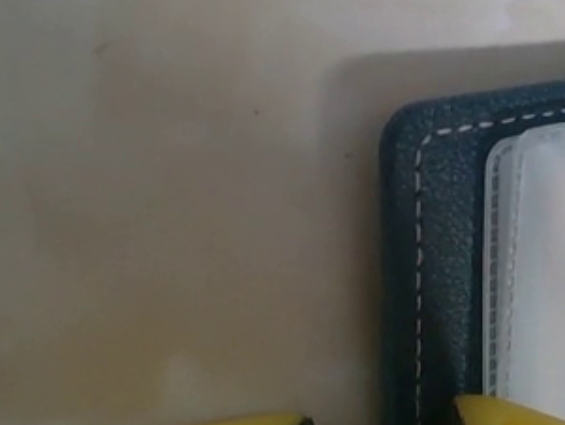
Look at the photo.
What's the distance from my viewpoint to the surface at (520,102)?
Estimated at 82mm.

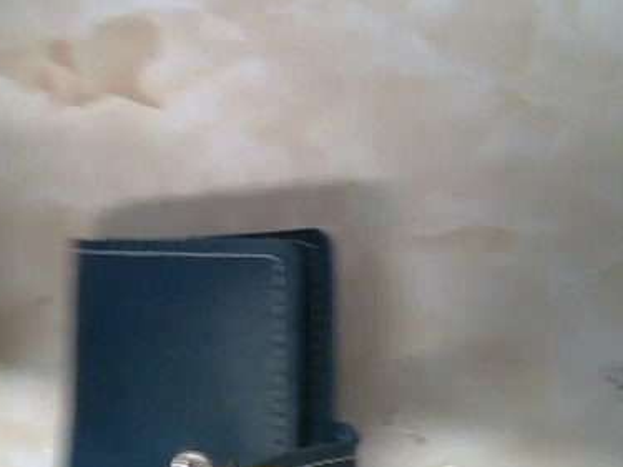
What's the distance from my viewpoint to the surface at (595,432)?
Estimated at 147mm.

